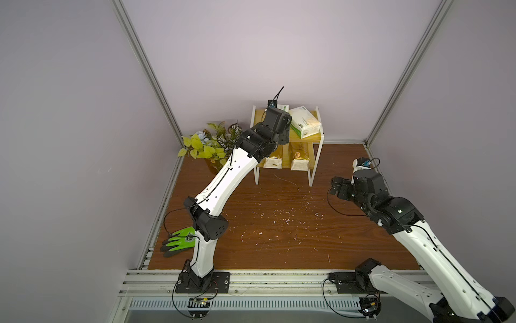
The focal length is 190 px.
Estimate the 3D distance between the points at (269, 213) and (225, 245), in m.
0.238
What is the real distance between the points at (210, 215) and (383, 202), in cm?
44.0
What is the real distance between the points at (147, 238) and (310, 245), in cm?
75.4
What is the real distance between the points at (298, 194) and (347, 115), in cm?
51.9
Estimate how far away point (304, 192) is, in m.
1.011
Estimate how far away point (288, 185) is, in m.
1.042
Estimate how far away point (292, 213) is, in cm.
93.6
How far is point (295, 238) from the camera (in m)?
0.858
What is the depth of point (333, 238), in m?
0.862
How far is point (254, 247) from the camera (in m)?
0.840
